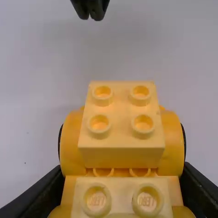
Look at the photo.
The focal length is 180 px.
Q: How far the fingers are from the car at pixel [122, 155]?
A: 1.3 inches
